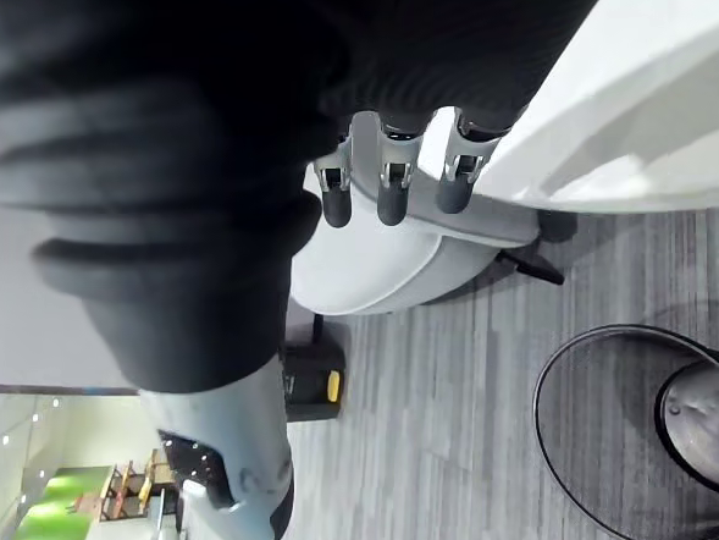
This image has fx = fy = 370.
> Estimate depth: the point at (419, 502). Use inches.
38.3 in
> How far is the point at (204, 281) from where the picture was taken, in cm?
4.7 cm
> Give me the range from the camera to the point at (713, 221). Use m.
0.558 m
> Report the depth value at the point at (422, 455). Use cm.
99.4 cm
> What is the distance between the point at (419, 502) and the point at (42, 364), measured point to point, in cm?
137.9 cm
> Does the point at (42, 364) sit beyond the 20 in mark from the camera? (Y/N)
Y
